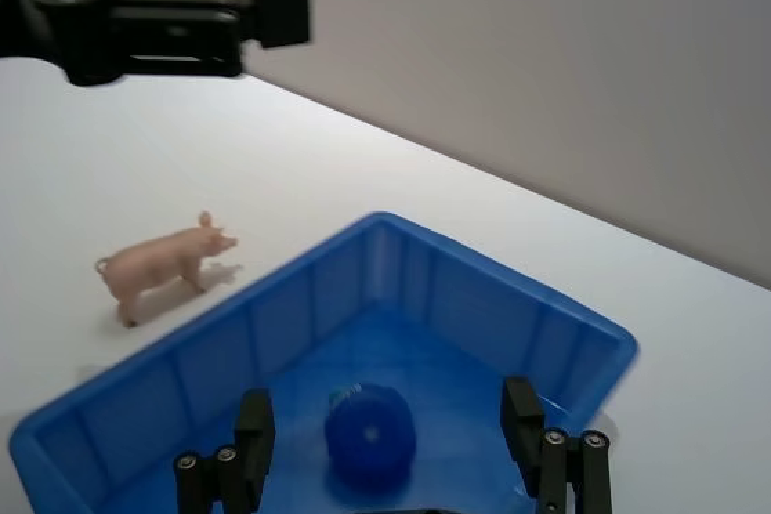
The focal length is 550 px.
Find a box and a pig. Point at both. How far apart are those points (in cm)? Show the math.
Box: pixel (207, 357), depth ≈ 28.0 cm
Pig: pixel (163, 265), depth ≈ 35.7 cm
Gap in the image plane ≈ 7.0 cm
Depth gap = 35.7 − 28.0 = 7.7 cm
Straight-line distance = √(gap in the image plane² + depth gap²) = √(7.0² + 7.7²) = 10.4 cm
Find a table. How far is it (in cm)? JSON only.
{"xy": [55, 165], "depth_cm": 53.2}
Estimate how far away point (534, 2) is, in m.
0.464
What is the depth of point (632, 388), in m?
0.342
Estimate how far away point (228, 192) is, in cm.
51.0
